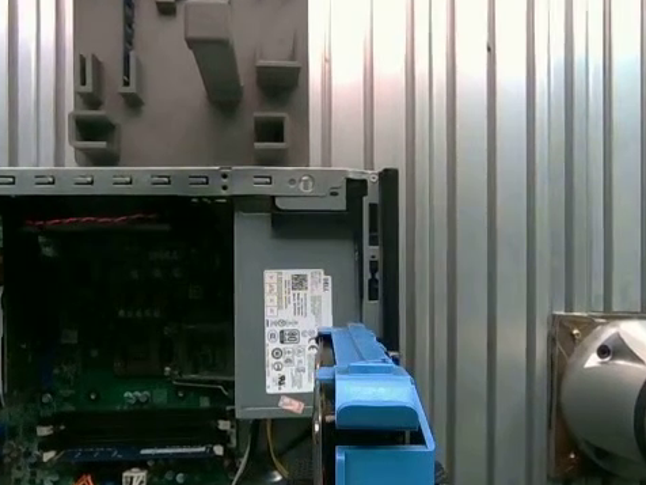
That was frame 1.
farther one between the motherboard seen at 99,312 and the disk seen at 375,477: The motherboard.
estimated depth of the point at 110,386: 45.9 centimeters.
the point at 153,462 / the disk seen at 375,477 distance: 39.9 centimeters.
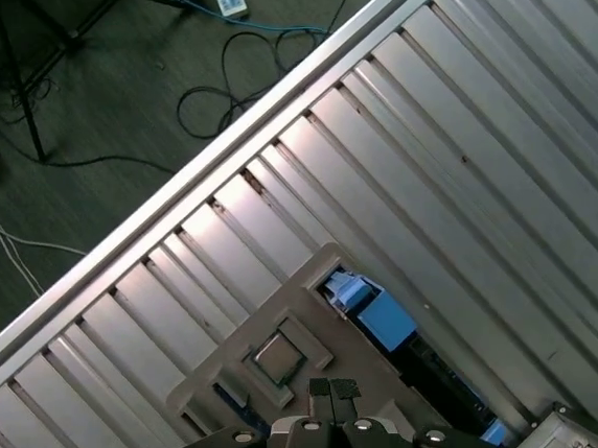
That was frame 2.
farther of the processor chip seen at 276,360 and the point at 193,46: The point at 193,46.
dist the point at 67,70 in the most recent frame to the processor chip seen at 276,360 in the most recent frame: 123.3 centimeters.
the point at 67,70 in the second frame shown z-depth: 122.6 centimeters.
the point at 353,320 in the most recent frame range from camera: 22.0 centimeters.
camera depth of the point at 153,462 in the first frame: 44.7 centimeters.
